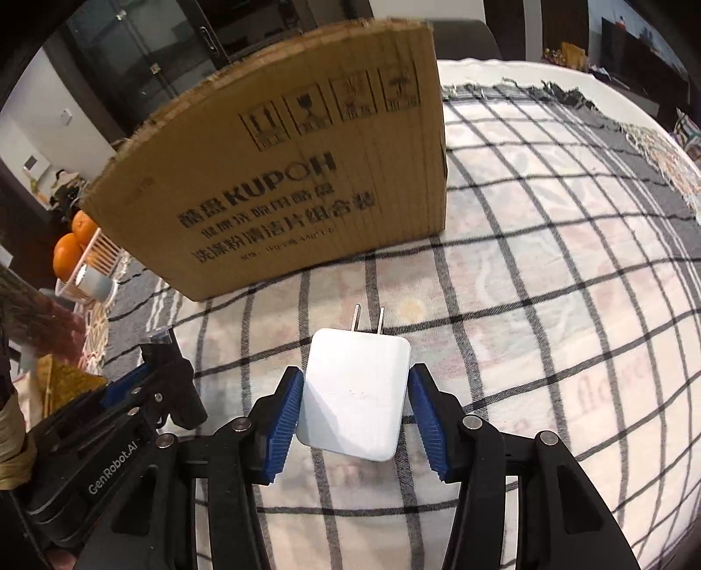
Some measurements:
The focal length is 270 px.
Between the checked tablecloth at pixel (548, 285) and the white plug charger at pixel (355, 395), which is further from where the shot was taken? Answer in a sentence. -> The checked tablecloth is deeper.
What distance separates the checked tablecloth at pixel (548, 285) from the white plug charger at pixel (355, 395)? Tell me briefly. -> Around 15.5 cm.
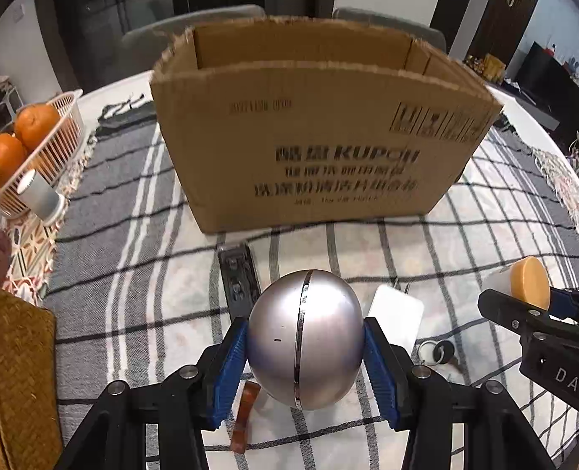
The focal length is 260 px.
Between the point at (148, 205) and the brown strip at pixel (244, 417), which is further from where the shot was taken? Answer in a sentence. -> The point at (148, 205) is deeper.
What distance separates the open cardboard box at pixel (319, 140) from the silver metal ball at pixel (304, 340)? Tell me briefly. -> Around 11.3 cm.
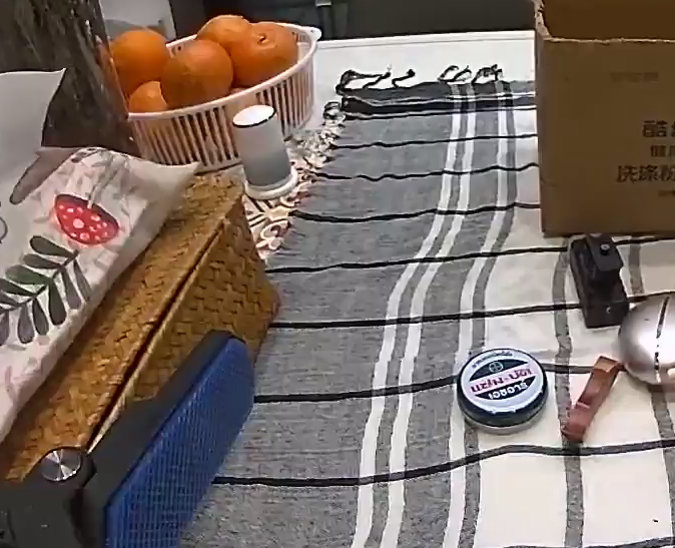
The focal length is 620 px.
Between the small white cylinder at pixel (262, 149) and the brown strap at pixel (589, 396), which is further from where the shot was taken? Answer in a sentence. -> The small white cylinder is deeper.
What distance separates the brown strap at pixel (589, 396) from the round black tin at pixel (503, 386)? Tell me briefly. -> Around 4.5 cm.
